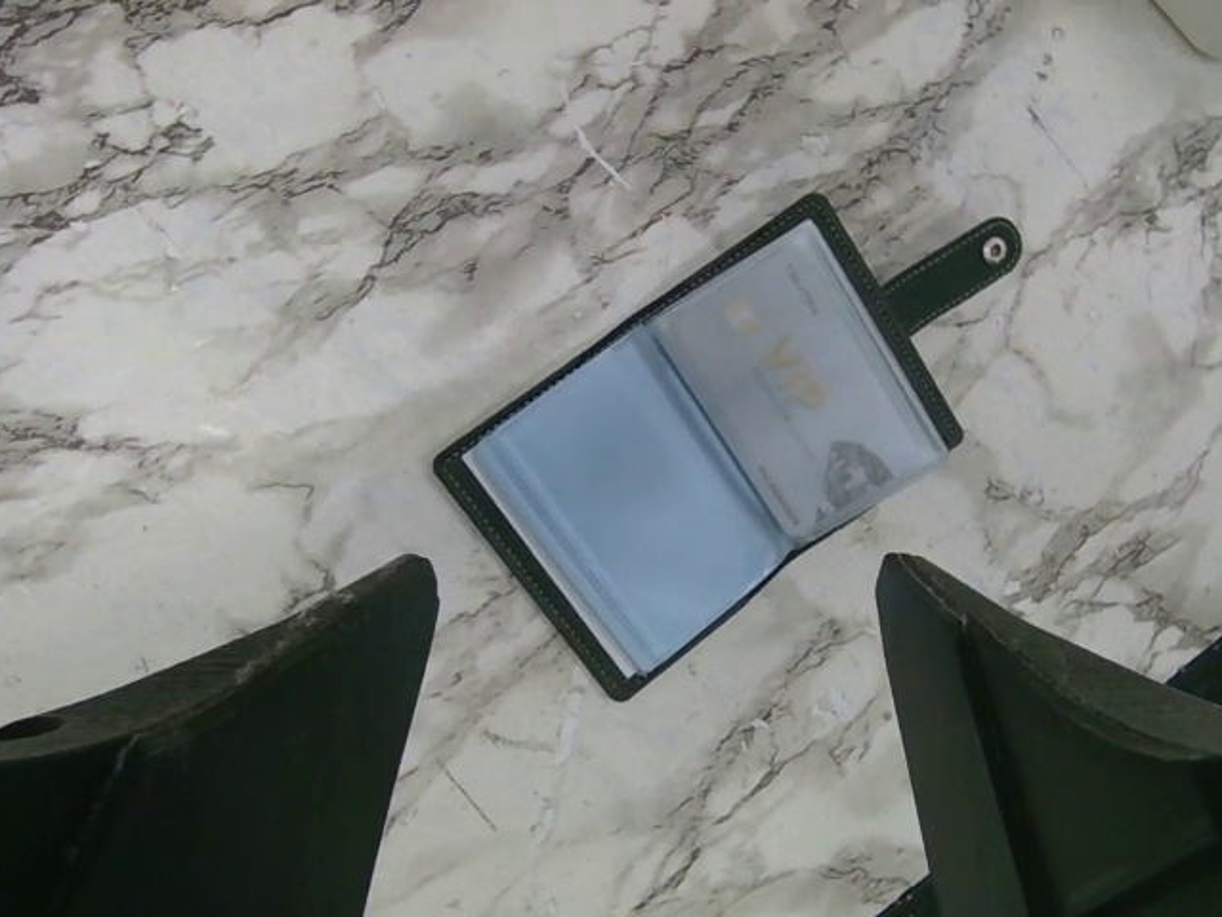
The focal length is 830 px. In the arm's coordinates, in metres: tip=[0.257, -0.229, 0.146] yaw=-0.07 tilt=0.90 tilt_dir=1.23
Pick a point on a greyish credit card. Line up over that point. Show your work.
Greyish credit card: at (768, 339)
Where the gripper would land: (550, 522)
Offset right in the picture: about 0.069 m
Offset up in the picture: about 0.060 m
Picture right, in the arm's axes = (cos(yaw), sin(yaw)) = (cos(-0.07), sin(-0.07)) = (0.998, -0.070)
Picture up, in the arm's axes = (-sin(yaw), cos(yaw)) = (0.070, 0.998)
Move = offset right * picture right + offset up * picture up = 0.069 * (0.998, -0.070) + 0.060 * (0.070, 0.998) = (0.073, 0.055) m
Target = tip + move = (0.257, -0.229) + (0.073, 0.055) = (0.330, -0.174) m
Distance to move = sqrt(0.073^2 + 0.055^2) = 0.091 m
Lined up already (within 0.02 m)? 0.091 >= 0.02, so no
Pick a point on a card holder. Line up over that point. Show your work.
Card holder: at (745, 415)
Where the gripper would land: (550, 522)
Offset right in the picture: about 0.065 m
Offset up in the picture: about 0.035 m
Picture right, in the arm's axes = (cos(yaw), sin(yaw)) = (cos(-0.07), sin(-0.07)) = (0.998, -0.070)
Picture up, in the arm's axes = (-sin(yaw), cos(yaw)) = (0.070, 0.998)
Move = offset right * picture right + offset up * picture up = 0.065 * (0.998, -0.070) + 0.035 * (0.070, 0.998) = (0.067, 0.030) m
Target = tip + move = (0.257, -0.229) + (0.067, 0.030) = (0.324, -0.199) m
Distance to move = sqrt(0.067^2 + 0.030^2) = 0.073 m
Lined up already (within 0.02 m)? 0.073 >= 0.02, so no
